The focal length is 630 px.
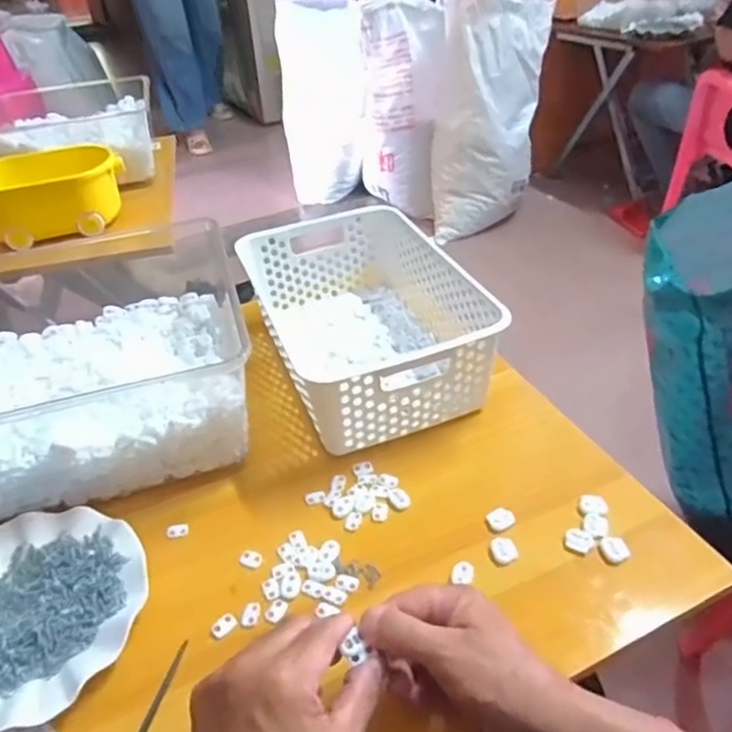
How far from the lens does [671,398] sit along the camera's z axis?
32.44 inches

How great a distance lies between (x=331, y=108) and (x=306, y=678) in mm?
2163

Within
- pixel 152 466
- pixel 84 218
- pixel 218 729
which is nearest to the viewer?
pixel 218 729

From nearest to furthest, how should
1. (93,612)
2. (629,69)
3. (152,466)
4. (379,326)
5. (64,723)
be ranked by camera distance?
(64,723)
(93,612)
(152,466)
(379,326)
(629,69)

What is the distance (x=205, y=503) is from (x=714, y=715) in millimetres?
788

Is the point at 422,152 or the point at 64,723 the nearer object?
the point at 64,723

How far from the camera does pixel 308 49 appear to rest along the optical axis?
84.99 inches

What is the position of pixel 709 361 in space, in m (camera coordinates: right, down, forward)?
(0.411, -0.005, 0.752)

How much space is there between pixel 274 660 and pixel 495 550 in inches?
8.99

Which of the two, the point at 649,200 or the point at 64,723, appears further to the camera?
the point at 649,200

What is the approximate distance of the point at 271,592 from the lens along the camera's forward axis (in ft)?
1.636

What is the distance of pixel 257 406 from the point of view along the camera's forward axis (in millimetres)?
676

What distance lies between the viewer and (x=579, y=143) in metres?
2.254

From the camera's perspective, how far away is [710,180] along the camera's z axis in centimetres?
193.5

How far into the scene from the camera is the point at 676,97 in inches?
71.17

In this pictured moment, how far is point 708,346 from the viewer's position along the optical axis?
741 millimetres

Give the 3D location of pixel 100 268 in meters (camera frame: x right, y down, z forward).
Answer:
(-0.629, -0.232, 1.492)

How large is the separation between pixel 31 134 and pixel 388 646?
1214 mm

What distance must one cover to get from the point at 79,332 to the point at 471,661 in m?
0.576

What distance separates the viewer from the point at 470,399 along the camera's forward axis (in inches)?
24.32

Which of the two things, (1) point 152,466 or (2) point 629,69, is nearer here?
(1) point 152,466

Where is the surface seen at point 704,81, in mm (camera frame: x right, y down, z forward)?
(863, -726, 1603)

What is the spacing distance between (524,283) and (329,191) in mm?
1122
